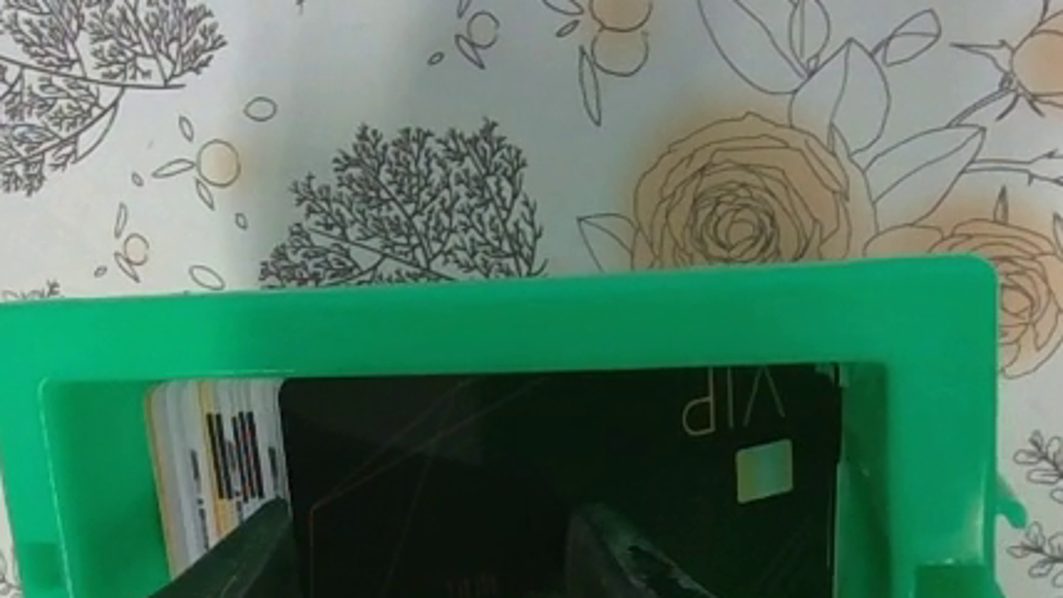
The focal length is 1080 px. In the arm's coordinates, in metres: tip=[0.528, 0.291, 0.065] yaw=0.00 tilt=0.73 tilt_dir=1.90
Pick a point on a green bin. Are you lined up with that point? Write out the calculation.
Green bin: at (473, 316)
Going straight down, the gripper lands at: (436, 521)
Error right in the picture ≈ 0.010 m
Error up in the picture ≈ 0.031 m
Picture right, in the arm's axes = (cos(yaw), sin(yaw)) = (cos(0.00), sin(0.00)) = (1.000, 0.000)
Picture up, in the arm's axes = (-sin(yaw), cos(yaw)) = (0.000, 1.000)
Move = error right × picture right + error up × picture up = 0.010 × (1.000, 0.000) + 0.031 × (0.000, 1.000) = (0.010, 0.031) m
Goal = tip + move = (0.528, 0.291) + (0.010, 0.031) = (0.538, 0.322) m
Length of the move = √(0.010² + 0.031²) = 0.033 m
Lined up (within 0.02 m)? 0.033 ≥ 0.02, so no
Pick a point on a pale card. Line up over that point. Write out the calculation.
Pale card: at (209, 465)
Going straight down, the gripper lands at: (436, 521)
Error right in the picture ≈ -0.032 m
Error up in the picture ≈ 0.007 m
Picture right, in the arm's axes = (cos(yaw), sin(yaw)) = (cos(0.00), sin(0.00)) = (1.000, 0.000)
Picture up, in the arm's axes = (-sin(yaw), cos(yaw)) = (0.000, 1.000)
Move = error right × picture right + error up × picture up = -0.032 × (1.000, 0.000) + 0.007 × (0.000, 1.000) = (-0.032, 0.007) m
Goal = tip + move = (0.528, 0.291) + (-0.032, 0.007) = (0.496, 0.298) m
Length of the move = √((-0.032)² + 0.007²) = 0.033 m
Already lined up (within 0.02 m)? 0.033 ≥ 0.02, so no
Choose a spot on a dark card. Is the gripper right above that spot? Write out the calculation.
Dark card: at (495, 477)
Going straight down, the gripper lands at: (436, 521)
Error right in the picture ≈ 0.008 m
Error up in the picture ≈ 0.006 m
Picture right, in the arm's axes = (cos(yaw), sin(yaw)) = (cos(0.00), sin(0.00)) = (1.000, 0.000)
Picture up, in the arm's axes = (-sin(yaw), cos(yaw)) = (0.000, 1.000)
Move = error right × picture right + error up × picture up = 0.008 × (1.000, 0.000) + 0.006 × (0.000, 1.000) = (0.008, 0.006) m
Goal = tip + move = (0.528, 0.291) + (0.008, 0.006) = (0.536, 0.297) m
Length of the move = √(0.008² + 0.006²) = 0.010 m
Lined up (within 0.02 m)? 0.010 < 0.02, so yes
